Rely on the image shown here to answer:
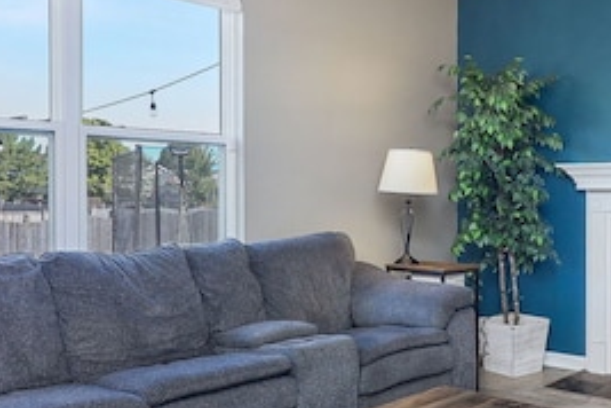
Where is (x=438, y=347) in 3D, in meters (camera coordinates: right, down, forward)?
(0.69, 0.74, 3.68)

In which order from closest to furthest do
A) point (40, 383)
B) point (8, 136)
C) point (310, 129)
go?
point (40, 383), point (8, 136), point (310, 129)

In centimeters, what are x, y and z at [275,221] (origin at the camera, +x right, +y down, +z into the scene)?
(-15, 10, 437)

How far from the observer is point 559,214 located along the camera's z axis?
15.9 ft

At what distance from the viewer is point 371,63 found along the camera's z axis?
4.90m

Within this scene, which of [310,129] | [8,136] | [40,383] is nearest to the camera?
[40,383]

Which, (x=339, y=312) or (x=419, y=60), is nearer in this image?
(x=339, y=312)

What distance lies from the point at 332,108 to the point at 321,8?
0.62 m

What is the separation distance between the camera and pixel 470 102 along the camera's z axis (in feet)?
15.8

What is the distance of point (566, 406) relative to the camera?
389 cm

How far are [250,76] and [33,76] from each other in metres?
1.12

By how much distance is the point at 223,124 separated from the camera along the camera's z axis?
13.9 ft

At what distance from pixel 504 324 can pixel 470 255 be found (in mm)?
812

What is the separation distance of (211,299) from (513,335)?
83.1 inches

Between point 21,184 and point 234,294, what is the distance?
1.05 metres

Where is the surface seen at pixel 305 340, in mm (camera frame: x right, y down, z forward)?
(16, 606, 3288)

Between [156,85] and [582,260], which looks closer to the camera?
[156,85]

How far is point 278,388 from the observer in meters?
2.99

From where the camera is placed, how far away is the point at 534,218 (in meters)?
4.63

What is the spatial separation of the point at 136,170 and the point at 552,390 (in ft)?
8.82

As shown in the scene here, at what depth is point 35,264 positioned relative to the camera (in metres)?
3.20

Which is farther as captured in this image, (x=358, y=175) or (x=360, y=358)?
(x=358, y=175)

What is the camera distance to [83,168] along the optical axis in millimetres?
3724
